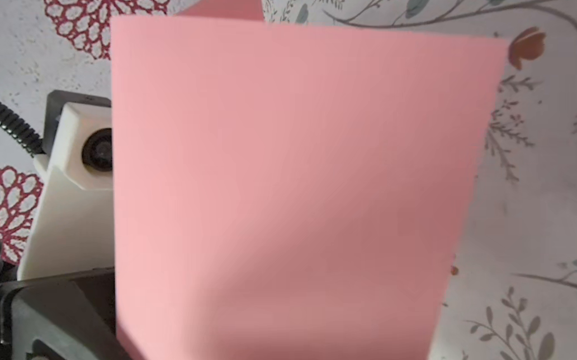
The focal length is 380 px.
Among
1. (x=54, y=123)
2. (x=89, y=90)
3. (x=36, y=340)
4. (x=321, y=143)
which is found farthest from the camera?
(x=89, y=90)

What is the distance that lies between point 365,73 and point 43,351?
14.8cm

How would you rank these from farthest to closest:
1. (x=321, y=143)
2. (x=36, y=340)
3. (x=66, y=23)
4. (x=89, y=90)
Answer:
(x=89, y=90) > (x=66, y=23) > (x=36, y=340) > (x=321, y=143)

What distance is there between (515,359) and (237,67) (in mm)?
159

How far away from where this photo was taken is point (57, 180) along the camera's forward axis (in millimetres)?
148

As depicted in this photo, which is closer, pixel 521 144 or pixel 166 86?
pixel 166 86

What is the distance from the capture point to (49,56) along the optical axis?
0.509m

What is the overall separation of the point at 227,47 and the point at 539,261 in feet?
0.484

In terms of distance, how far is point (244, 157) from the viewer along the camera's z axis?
0.074m

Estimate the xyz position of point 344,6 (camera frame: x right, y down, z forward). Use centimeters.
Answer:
(4.1, -12.4, 29.1)

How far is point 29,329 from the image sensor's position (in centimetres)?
12.9

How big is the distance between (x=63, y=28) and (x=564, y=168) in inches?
23.03

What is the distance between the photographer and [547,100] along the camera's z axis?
157mm

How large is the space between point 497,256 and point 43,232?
0.643 ft

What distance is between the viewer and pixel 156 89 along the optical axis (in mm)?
74

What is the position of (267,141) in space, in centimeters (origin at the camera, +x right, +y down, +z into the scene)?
(-0.4, -0.7, 7.2)

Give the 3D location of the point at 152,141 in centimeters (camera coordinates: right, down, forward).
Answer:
(-2.8, -0.8, 7.7)

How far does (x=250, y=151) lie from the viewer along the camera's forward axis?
2.90 inches

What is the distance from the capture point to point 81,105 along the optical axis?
5.89 inches

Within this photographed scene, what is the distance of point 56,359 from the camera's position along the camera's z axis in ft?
0.453

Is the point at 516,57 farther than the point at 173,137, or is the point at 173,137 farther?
the point at 516,57

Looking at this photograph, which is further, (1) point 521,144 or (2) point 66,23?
(2) point 66,23

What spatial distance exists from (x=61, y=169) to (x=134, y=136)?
9.0 cm
